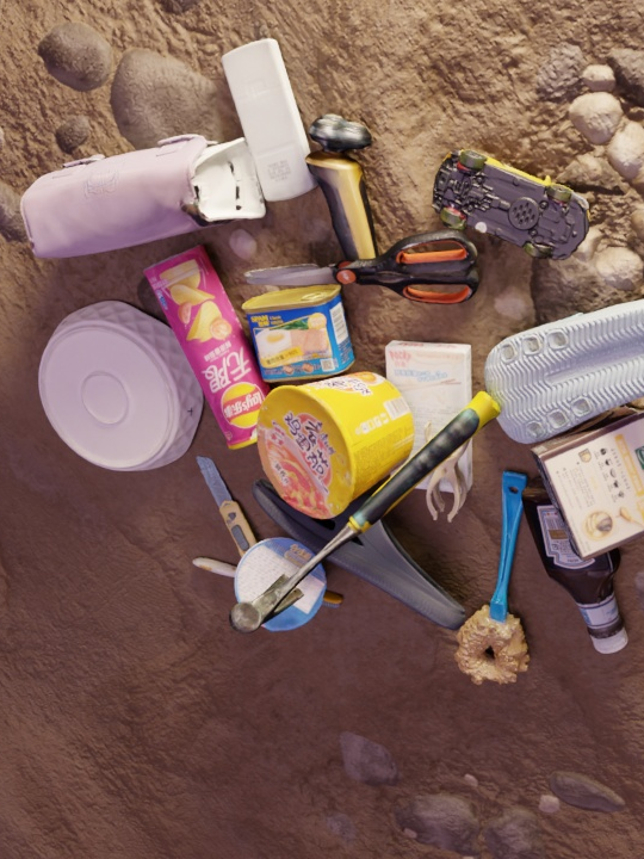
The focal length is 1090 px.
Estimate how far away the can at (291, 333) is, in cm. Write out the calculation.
Opposite edges: (253, 343), (347, 324)
Real span across the view ≈ 9.9 cm
Span in pixels = √((347 − 253)² + (343 − 324)²) = 96 px
Depth = focal length × real span ÷ span in pixels = 1090 × 9.9 ÷ 96 = 112.4 cm
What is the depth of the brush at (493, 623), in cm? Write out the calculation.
Opposite edges: (505, 471), (505, 684)
Real span across the view ≈ 22.7 cm
Span in pixels = 684 − 471 = 213 px
Depth = focal length × real span ÷ span in pixels = 1090 × 22.7 ÷ 213 = 116.2 cm
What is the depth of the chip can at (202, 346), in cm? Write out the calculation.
Opposite edges: (166, 258), (256, 441)
Real span across the view ≈ 21.7 cm
Span in pixels = √((256 − 166)² + (441 − 258)²) = 204 px
Depth = focal length × real span ÷ span in pixels = 1090 × 21.7 ÷ 204 = 115.9 cm
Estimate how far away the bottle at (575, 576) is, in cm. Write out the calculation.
Opposite edges: (528, 484), (628, 642)
Real span across the view ≈ 19.0 cm
Span in pixels = √((628 − 528)² + (642 − 484)²) = 187 px
Depth = focal length × real span ÷ span in pixels = 1090 × 19.0 ÷ 187 = 110.7 cm
